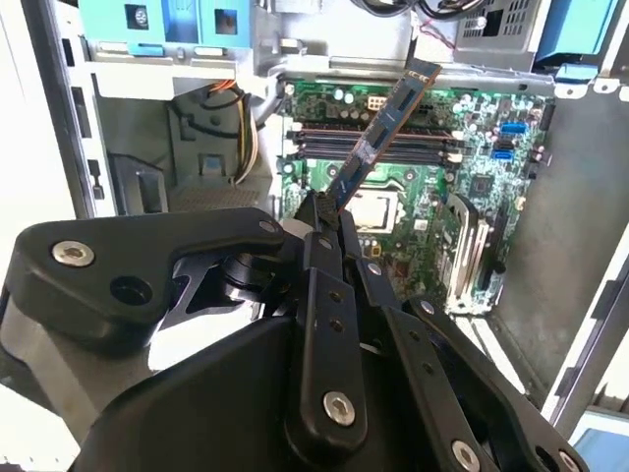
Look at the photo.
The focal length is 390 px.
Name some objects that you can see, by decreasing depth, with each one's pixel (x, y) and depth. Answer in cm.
- green motherboard: [440, 210], 37.3 cm
- black RAM slot: [389, 156], 36.4 cm
- black RAM slot: [313, 149], 36.2 cm
- black RAM slot: [309, 142], 36.0 cm
- black RAM slot: [305, 138], 35.5 cm
- black RAM slot: [355, 131], 33.9 cm

